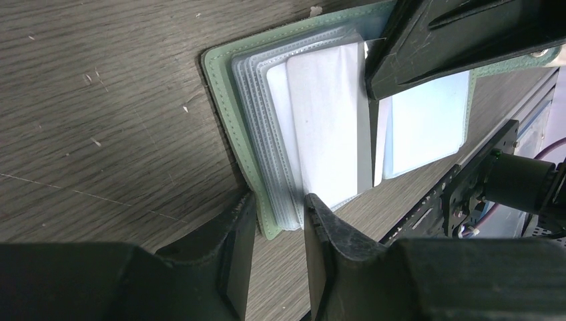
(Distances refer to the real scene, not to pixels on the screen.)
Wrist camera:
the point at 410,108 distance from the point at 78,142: 15.6 centimetres
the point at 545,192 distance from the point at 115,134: 40.0 centimetres
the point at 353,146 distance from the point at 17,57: 13.5 centimetres
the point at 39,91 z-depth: 8.9 centimetres
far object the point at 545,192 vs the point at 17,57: the point at 545,192
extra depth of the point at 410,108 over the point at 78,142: 6.2 centimetres
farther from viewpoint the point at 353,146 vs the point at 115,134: the point at 353,146
